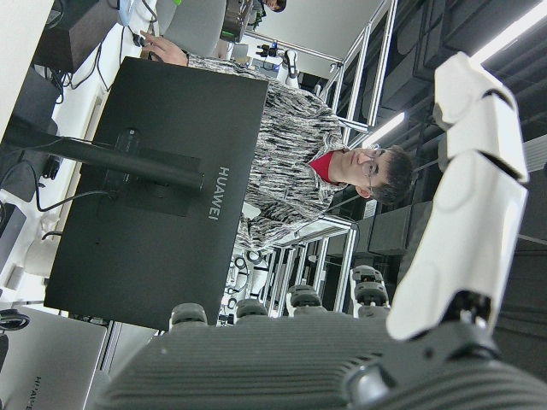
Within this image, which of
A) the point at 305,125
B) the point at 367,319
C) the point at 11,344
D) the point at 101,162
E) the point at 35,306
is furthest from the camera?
the point at 305,125

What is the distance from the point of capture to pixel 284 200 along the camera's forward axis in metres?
1.512

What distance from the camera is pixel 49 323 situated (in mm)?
775

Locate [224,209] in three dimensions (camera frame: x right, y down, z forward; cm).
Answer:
(-9.4, 0.3, 74.5)

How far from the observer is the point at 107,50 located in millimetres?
1004

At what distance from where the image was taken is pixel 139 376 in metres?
0.116

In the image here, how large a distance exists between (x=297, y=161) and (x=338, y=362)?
54.19 inches

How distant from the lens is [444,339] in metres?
0.091

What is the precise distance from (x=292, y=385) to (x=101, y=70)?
1041 millimetres

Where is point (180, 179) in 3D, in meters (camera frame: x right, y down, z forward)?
(-0.163, -0.049, 0.689)

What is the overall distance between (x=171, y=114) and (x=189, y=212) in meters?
0.204

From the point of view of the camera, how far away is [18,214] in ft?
2.353

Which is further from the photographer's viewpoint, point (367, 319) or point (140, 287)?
point (140, 287)

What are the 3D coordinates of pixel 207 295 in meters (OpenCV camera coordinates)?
(-0.121, 0.157, 0.712)

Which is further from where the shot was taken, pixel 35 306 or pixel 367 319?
pixel 35 306

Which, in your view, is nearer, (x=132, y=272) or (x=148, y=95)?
(x=132, y=272)

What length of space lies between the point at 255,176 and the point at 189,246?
0.747 metres

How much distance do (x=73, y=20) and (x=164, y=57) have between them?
21.24 inches

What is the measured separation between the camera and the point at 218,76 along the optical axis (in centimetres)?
81.8

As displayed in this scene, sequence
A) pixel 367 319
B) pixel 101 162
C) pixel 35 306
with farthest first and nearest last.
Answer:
pixel 35 306 → pixel 101 162 → pixel 367 319

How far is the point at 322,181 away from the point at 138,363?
1425 millimetres

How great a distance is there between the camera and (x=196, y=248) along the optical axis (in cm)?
72.6

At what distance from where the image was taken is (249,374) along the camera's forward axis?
5.43 inches
